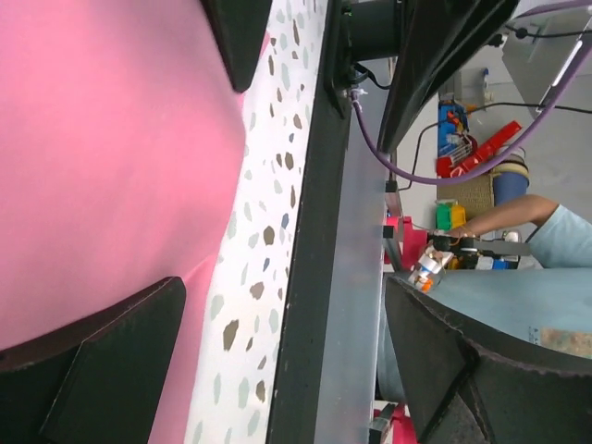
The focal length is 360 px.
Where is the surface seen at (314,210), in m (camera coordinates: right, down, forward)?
(0.013, -0.014, 0.353)

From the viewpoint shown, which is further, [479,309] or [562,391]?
[479,309]

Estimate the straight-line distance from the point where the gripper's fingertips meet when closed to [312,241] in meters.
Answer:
0.200

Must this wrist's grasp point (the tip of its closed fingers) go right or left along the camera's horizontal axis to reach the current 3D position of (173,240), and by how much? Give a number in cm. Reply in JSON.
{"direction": "left", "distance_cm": 4.4}

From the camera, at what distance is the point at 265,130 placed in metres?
0.255

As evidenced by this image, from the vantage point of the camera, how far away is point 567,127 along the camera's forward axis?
7.725 ft

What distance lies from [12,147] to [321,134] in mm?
304

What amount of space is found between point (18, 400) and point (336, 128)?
39.2cm

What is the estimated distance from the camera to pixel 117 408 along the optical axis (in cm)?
9.4

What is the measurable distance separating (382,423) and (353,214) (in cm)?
51.6

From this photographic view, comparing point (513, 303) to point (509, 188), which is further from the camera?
point (509, 188)

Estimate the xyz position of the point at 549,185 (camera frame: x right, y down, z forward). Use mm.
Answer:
(1581, -252, 2273)

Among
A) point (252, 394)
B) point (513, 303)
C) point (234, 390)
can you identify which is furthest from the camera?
point (513, 303)

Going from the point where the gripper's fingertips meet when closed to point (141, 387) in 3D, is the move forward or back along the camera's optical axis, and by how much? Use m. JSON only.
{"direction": "back", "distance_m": 0.040}

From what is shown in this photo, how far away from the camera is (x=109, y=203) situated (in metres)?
0.116

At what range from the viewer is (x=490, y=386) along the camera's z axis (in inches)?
2.65

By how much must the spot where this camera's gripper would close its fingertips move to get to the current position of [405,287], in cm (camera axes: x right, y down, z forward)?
(4.5, -0.3, -2.2)

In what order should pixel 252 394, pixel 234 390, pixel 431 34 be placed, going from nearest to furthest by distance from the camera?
pixel 431 34 → pixel 234 390 → pixel 252 394

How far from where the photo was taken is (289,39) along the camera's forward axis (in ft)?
0.960

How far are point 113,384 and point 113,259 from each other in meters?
0.042

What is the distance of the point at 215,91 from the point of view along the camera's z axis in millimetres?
174

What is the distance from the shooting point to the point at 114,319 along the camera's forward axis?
0.096 meters

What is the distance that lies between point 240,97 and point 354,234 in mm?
347

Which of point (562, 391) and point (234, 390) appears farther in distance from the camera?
point (234, 390)

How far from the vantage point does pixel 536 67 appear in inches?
29.20

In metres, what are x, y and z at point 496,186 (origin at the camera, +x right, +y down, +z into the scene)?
(1.234, -0.245, 2.274)

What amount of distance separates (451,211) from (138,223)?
229.5 centimetres
